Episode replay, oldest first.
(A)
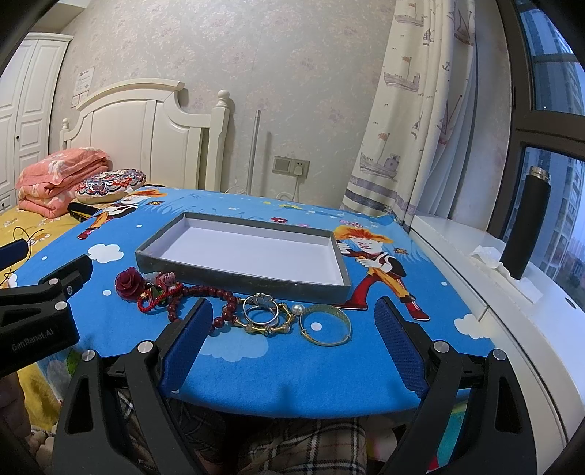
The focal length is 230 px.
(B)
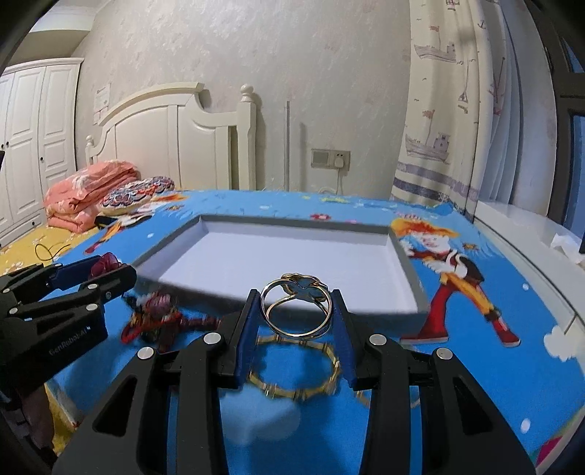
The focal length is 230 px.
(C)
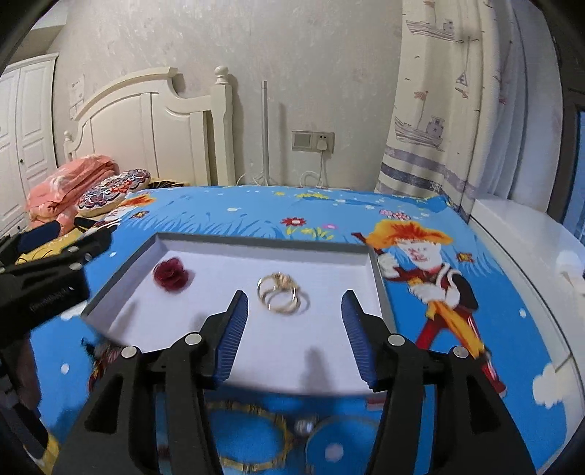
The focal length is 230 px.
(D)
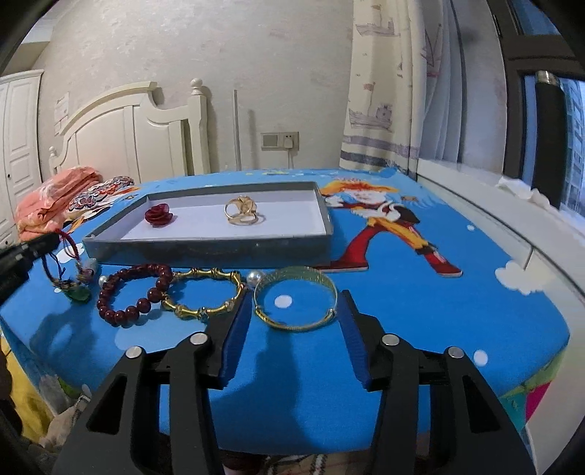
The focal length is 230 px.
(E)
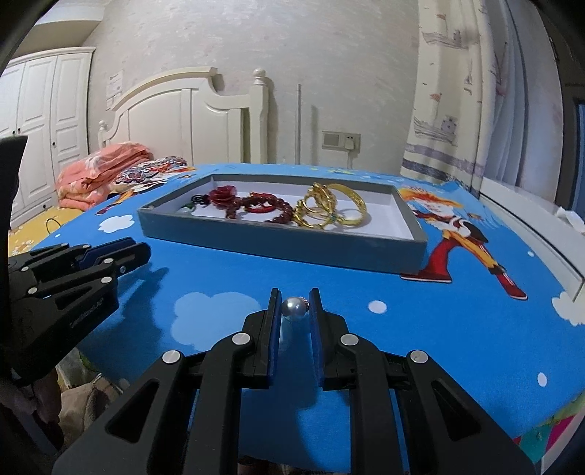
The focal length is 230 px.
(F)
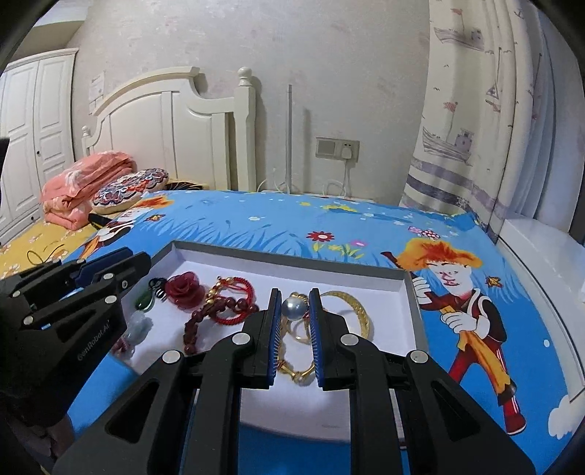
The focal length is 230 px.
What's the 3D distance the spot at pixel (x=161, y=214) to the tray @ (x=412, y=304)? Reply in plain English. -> Best guess: 18.2 in.
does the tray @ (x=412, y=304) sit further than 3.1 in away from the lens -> yes
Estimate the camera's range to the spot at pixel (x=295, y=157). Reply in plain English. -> Looks like 35.9 in.
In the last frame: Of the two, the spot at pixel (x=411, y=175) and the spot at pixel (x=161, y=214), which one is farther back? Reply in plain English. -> The spot at pixel (x=411, y=175) lies farther out.
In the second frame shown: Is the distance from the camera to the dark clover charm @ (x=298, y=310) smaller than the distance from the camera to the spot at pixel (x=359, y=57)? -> yes
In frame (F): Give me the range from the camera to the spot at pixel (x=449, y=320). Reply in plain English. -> Somewhere near 7.6 in.
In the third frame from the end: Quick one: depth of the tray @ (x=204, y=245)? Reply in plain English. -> Looks like 7.2 in.
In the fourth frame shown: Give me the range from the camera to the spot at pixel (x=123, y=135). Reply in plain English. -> 35.1 in or so.
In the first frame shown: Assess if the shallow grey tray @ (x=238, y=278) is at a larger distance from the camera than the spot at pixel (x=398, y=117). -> no
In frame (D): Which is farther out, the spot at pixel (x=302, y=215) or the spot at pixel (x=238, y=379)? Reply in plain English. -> Farther: the spot at pixel (x=302, y=215)
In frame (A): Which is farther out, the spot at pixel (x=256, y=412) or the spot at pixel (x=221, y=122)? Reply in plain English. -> The spot at pixel (x=221, y=122), I'd say.
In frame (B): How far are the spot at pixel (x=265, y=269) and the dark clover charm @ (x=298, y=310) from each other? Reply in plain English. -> It comes to 4.1 in.
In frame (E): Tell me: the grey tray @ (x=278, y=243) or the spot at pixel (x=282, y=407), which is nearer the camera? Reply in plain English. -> The spot at pixel (x=282, y=407) is nearer the lens.
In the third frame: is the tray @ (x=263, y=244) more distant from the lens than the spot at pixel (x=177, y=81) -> no
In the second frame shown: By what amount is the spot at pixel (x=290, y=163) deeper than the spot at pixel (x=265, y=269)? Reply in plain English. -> The spot at pixel (x=290, y=163) is 29.6 in farther back.
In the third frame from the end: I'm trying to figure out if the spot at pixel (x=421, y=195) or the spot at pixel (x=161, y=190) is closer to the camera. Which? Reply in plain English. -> I'd say the spot at pixel (x=421, y=195).
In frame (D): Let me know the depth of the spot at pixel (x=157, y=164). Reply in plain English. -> It's about 38.8 in away.
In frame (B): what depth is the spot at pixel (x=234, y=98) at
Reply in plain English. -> It's 36.0 in away.
